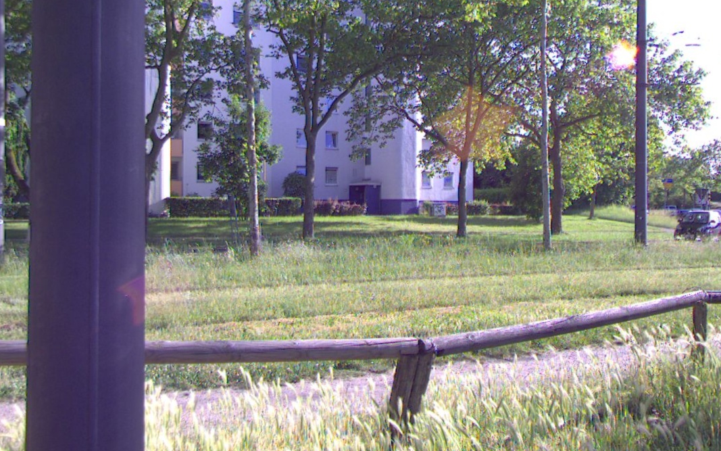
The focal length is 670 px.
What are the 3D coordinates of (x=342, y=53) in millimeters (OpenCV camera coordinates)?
(-706, -6504, 25824)

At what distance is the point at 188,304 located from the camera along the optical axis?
8.10 metres

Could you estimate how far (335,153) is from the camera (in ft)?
174

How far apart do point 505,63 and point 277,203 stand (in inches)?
697

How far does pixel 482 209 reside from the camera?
55.8 m

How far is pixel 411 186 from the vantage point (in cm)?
5247

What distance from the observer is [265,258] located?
486 inches

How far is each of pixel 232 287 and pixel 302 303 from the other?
1.41 meters

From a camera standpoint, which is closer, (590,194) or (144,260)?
(144,260)

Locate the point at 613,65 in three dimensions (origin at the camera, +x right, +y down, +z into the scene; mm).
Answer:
(11310, -6879, 29598)

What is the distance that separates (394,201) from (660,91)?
23.8 metres

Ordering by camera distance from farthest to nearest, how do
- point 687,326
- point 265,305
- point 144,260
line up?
point 144,260 > point 265,305 > point 687,326

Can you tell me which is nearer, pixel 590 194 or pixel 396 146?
pixel 396 146

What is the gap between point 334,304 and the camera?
28.7ft

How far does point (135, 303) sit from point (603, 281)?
289 inches

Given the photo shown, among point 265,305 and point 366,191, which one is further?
point 366,191

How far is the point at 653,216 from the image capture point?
182 feet

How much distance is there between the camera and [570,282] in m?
11.1

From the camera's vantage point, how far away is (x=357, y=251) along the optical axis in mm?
13432

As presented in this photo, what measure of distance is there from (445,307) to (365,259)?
495 cm

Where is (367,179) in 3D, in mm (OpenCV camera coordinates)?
(519, -3472, 52031)

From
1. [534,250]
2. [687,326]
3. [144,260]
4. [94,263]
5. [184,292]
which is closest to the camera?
[687,326]

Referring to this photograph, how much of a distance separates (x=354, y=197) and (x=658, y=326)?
47.0 metres
